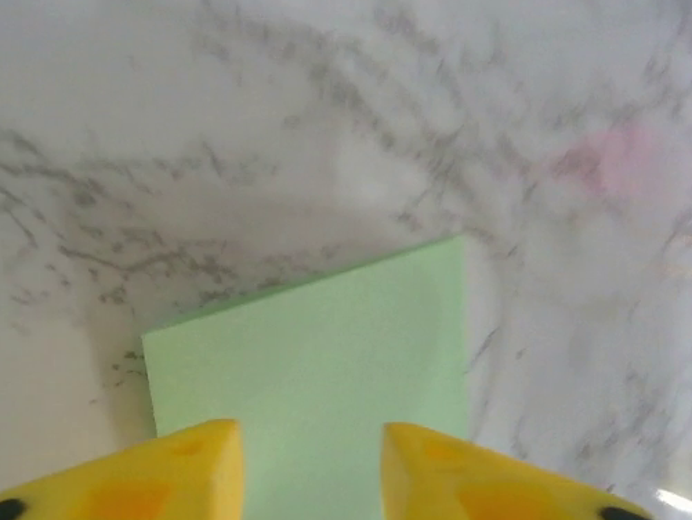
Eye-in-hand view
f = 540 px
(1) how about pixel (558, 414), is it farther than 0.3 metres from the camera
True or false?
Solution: false
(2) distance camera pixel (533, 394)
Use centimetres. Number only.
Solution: 19.9
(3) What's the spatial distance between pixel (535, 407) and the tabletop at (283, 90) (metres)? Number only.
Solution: 0.151
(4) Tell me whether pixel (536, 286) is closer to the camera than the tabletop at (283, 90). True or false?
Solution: false
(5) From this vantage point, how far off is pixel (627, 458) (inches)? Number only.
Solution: 11.0
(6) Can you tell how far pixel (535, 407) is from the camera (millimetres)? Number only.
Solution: 201
